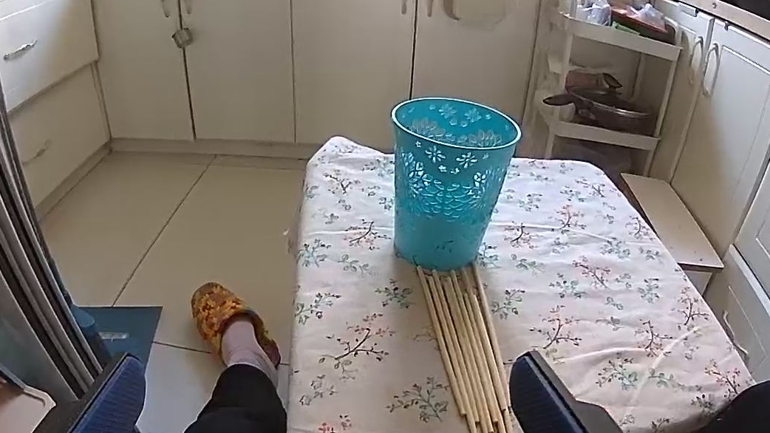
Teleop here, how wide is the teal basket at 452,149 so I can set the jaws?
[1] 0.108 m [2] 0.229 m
[1]
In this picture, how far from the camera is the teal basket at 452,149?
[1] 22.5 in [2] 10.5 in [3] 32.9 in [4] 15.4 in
[4]
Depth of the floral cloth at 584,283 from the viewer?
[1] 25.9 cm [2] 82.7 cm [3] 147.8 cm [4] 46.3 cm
[4]
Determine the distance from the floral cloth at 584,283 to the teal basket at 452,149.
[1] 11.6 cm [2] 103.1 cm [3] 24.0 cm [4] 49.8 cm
[3]
